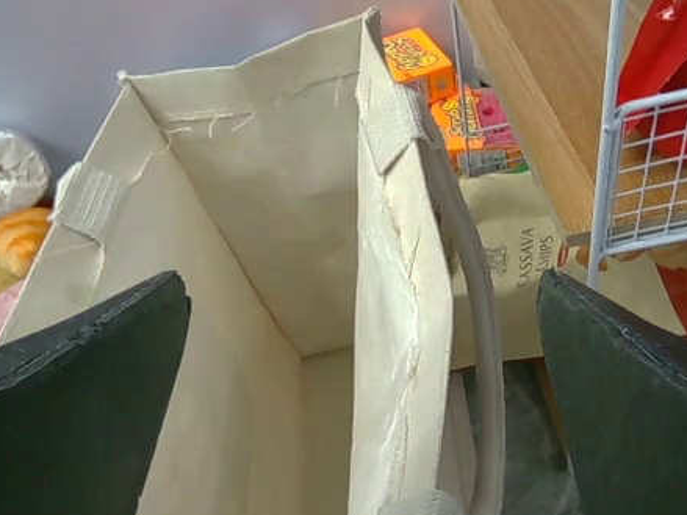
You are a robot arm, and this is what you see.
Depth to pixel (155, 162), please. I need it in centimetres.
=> 34.5
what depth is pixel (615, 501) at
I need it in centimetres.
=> 10.2
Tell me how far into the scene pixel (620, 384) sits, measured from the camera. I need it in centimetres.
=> 9.8
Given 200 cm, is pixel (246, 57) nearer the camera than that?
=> Yes.
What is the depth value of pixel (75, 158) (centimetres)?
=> 85.9
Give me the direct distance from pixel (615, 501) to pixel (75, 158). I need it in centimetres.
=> 88.1
